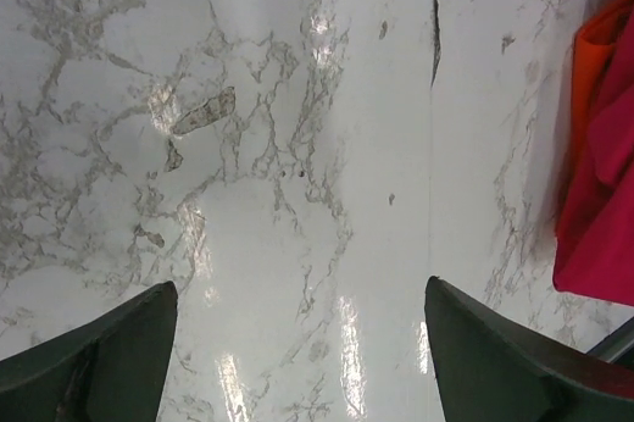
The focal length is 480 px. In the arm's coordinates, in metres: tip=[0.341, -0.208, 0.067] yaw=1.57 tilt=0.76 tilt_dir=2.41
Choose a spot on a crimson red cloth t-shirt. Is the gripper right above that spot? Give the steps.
Crimson red cloth t-shirt: pixel (623, 217)
Going straight down, the gripper lands at: (225, 239)
Gap right in the picture: about 0.224 m
Gap up in the picture: about -0.017 m (measured parallel to the ground, though from here the point appears above the landing spot)
Picture right, in the arm's axes = (cos(yaw), sin(yaw)) = (cos(1.57), sin(1.57)) = (0.001, 1.000)
Picture up, in the arm's axes = (-sin(yaw), cos(yaw)) = (-1.000, 0.001)
Move = gap right * picture right + gap up * picture up = 0.224 * (0.001, 1.000) + (-0.017) * (-1.000, 0.001) = (0.017, 0.224) m
Target = tip + move = (0.341, -0.208) + (0.017, 0.224) = (0.358, 0.016) m
Length of the move = sqrt(0.017^2 + 0.224^2) = 0.225 m
Lined up (within 0.02 m)? 0.225 >= 0.02, so no
